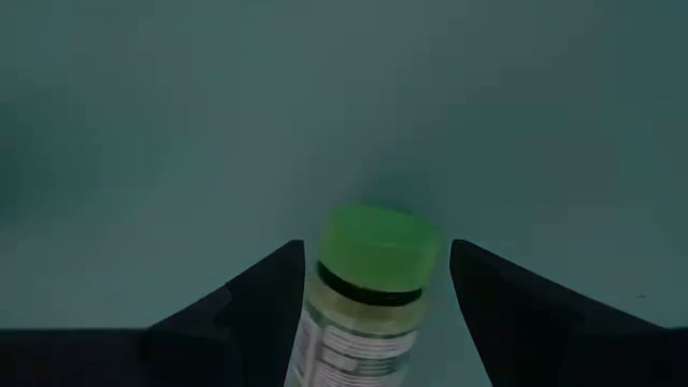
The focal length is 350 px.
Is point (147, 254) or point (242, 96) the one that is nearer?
point (242, 96)

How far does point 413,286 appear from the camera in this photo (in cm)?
13.1

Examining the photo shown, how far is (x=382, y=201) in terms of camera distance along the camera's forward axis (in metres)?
0.16

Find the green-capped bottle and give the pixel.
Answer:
(368, 290)

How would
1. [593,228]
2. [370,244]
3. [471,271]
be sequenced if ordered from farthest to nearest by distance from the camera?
[593,228] > [370,244] > [471,271]

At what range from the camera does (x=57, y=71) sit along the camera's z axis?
0.594 feet

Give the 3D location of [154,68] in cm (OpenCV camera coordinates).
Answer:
(-9.4, -6.3, 16.9)

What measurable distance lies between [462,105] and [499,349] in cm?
9.8

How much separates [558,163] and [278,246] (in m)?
0.13

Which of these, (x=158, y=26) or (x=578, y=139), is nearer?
(x=578, y=139)

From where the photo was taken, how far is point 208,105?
0.17 m

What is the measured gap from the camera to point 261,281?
0.08 m

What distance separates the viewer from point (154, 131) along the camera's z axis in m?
0.18

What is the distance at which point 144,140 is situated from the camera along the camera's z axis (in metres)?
0.18

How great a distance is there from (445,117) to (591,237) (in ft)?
0.26

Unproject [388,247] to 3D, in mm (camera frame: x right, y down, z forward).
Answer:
(15, 18, 125)

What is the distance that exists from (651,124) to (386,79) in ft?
0.34

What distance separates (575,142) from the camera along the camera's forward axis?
13.8cm
